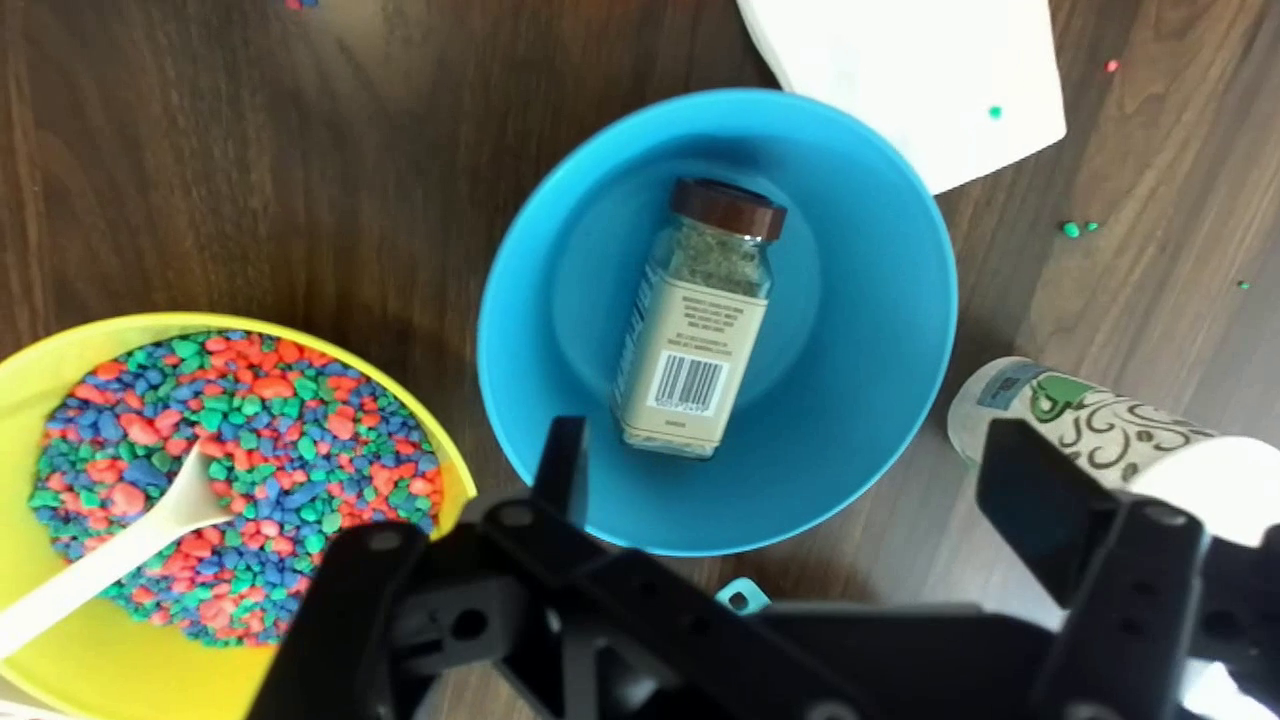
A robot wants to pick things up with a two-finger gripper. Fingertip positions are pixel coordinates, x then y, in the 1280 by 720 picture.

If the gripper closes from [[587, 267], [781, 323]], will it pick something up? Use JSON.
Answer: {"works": true}

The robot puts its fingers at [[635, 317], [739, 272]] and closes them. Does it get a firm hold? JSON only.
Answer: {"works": false, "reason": "too_narrow"}

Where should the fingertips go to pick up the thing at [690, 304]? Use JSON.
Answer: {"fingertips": [[591, 281], [773, 331]]}

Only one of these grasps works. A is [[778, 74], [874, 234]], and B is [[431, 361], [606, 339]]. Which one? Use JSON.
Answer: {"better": "B", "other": "finger_hits_object"}

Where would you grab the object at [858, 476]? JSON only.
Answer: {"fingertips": [[701, 270], [711, 56]]}

